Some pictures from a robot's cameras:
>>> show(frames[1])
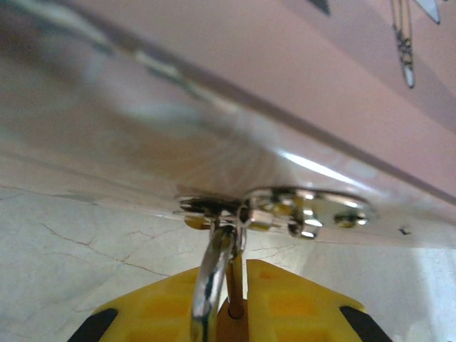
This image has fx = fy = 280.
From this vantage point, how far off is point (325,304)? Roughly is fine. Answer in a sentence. That's 0.06 metres.
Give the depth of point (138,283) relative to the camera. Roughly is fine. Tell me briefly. Depth: 0.11 metres.
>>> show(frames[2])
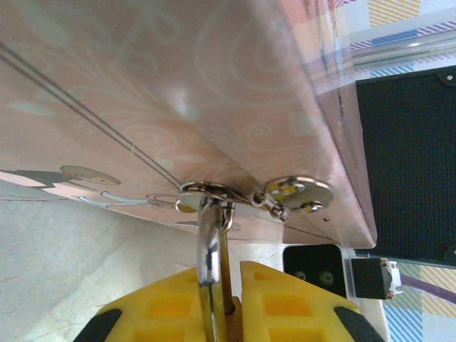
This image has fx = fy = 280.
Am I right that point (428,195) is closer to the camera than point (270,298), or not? no
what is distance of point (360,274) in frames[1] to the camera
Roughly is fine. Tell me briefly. Depth: 0.19 metres.
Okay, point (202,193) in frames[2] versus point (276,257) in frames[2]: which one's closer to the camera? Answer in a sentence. It looks like point (202,193) in frames[2] is nearer.
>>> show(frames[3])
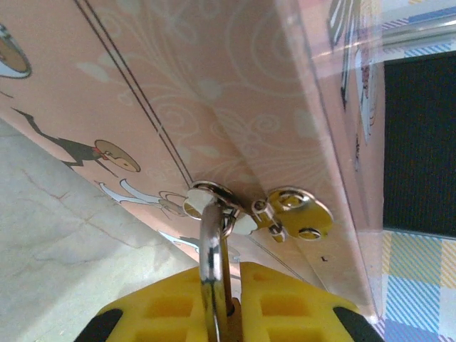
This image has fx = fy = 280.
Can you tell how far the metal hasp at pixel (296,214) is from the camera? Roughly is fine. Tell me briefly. About 0.07 metres.
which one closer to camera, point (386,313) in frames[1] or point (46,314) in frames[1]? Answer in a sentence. I'd say point (46,314) in frames[1].
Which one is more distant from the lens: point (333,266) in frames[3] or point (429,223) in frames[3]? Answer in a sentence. That's point (429,223) in frames[3].
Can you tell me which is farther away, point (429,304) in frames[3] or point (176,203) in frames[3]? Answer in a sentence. The farther one is point (429,304) in frames[3].
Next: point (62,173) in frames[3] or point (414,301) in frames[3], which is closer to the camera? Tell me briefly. Point (62,173) in frames[3], it seems.
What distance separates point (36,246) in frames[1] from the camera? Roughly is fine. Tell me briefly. Around 0.09 metres.
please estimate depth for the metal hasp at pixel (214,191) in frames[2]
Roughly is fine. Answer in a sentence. It's 0.07 metres away.
